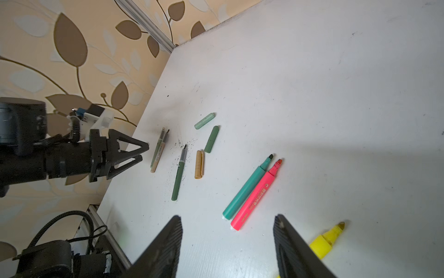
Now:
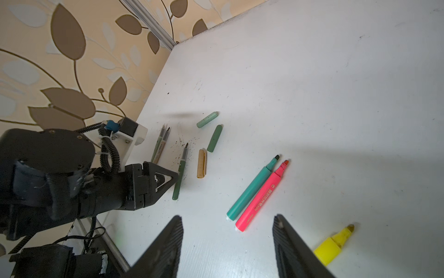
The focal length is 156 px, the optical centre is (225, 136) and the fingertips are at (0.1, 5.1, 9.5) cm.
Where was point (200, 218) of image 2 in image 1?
[197, 218]
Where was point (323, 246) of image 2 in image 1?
[314, 243]
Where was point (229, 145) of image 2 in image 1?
[225, 146]
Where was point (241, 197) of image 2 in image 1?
[237, 196]
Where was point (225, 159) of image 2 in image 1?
[221, 159]
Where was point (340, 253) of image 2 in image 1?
[331, 251]
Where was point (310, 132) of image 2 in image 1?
[303, 131]
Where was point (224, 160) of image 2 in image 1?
[221, 160]
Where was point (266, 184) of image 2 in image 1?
[260, 183]
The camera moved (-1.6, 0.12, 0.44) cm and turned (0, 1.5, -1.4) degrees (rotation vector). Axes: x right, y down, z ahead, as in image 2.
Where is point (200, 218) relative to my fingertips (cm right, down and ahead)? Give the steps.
Same point in image 1: (197, 218)
Lens distortion: small
Without the rotation = (197, 218) rotated by (0, -1.5, 1.4) degrees = (191, 218)
Disparity in x = 191 − 200 = -9 px, too small to triangulate
Depth by eye ≈ 28.3 cm
Right of the camera ≈ -4.6 cm
Down from the camera ≈ 13.9 cm
Offset = (right, down, depth) − fingertips = (-4.6, 13.9, 28.3) − (0.1, 5.1, 9.5) = (-4.7, 8.8, 18.8) cm
Between the fingers? no
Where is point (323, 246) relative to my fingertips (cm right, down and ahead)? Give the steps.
Same point in image 1: (314, 243)
Lens distortion: small
Without the rotation = (314, 243) rotated by (0, -1.5, 1.4) degrees = (306, 244)
Disparity in x = 306 − 323 = -17 px
Pixels from centre = 306 − 225 = 81 px
Depth = (focal length × move right − pixels from centre × move ahead) ÷ disparity = (156 × (-1.6) − 81 × 0.44) ÷ (-17) = (-249.6 − 35.64) ÷ (-17) = -285.24 ÷ (-17) = 16.8 cm
Right of the camera ≈ 10.6 cm
Down from the camera ≈ 11.1 cm
Offset = (right, down, depth) − fingertips = (10.6, 11.1, 16.8) − (0.1, 5.1, 9.5) = (10.5, 6.0, 7.3) cm
Between the fingers? no
